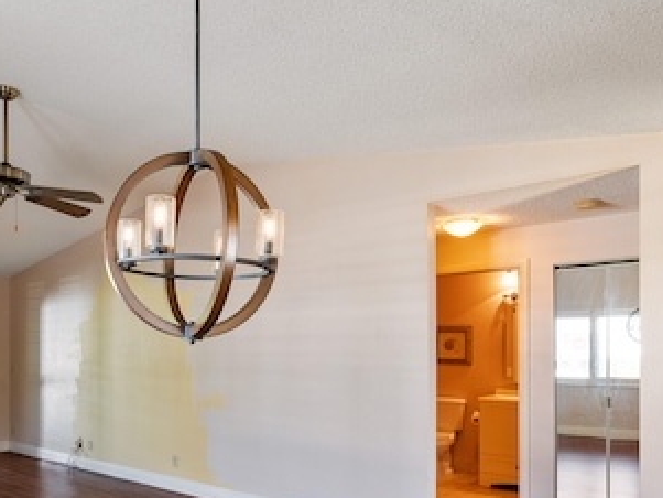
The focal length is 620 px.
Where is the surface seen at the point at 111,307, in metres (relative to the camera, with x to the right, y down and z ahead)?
(-2.40, 0.62, 6.37)

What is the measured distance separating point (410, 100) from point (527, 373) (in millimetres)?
2794

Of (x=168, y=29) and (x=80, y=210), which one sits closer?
(x=168, y=29)

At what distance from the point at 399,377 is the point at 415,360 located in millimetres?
171

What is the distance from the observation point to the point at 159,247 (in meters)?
2.10

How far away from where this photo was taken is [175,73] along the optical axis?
322cm

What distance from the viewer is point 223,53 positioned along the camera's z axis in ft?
9.77

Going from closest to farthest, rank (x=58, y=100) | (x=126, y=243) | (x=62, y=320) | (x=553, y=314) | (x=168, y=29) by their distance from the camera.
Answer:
(x=126, y=243), (x=168, y=29), (x=58, y=100), (x=553, y=314), (x=62, y=320)

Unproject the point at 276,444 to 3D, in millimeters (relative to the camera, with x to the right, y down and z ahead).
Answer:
(-468, 1623, 5014)

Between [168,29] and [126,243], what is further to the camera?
[168,29]

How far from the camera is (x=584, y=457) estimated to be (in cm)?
505

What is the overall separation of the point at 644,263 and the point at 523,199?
91cm

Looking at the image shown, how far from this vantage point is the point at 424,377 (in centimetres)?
443

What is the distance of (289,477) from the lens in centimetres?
491

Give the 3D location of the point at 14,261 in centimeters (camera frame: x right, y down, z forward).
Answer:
(-390, 12, 703)

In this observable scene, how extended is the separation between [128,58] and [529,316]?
3.79m

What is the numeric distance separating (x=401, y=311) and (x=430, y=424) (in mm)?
803

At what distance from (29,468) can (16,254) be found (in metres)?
2.53

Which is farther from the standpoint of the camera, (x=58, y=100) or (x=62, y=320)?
(x=62, y=320)

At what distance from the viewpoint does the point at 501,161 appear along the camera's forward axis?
4.40 m

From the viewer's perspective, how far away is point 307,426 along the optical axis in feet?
16.0

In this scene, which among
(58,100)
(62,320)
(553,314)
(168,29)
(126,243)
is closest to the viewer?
(126,243)

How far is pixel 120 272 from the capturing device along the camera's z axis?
230 cm
